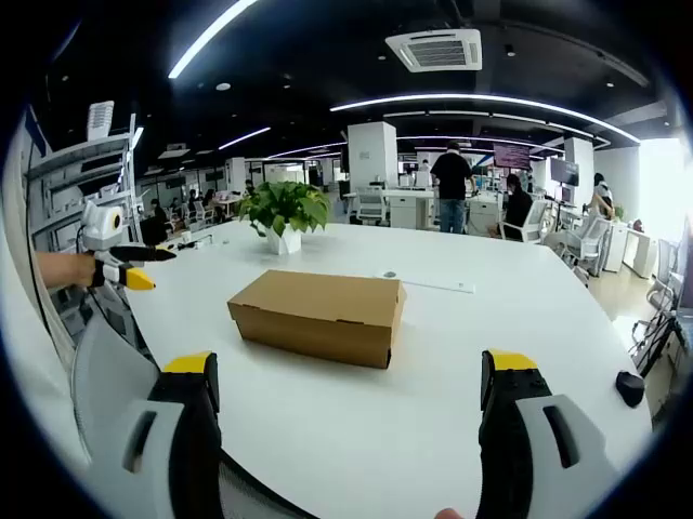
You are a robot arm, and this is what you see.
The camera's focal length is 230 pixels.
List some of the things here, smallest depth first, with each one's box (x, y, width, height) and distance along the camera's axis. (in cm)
- brown cardboard box: [227, 270, 179, 99], 31.8 cm
- green potted plant: [239, 182, 91, 72], 80.4 cm
- white office chair: [499, 200, 51, 43], 187.9 cm
- white desk: [466, 191, 38, 46], 256.0 cm
- white desk: [344, 189, 91, 40], 317.6 cm
- white office chair: [356, 187, 31, 38], 345.1 cm
- white office chair: [194, 201, 20, 24], 498.8 cm

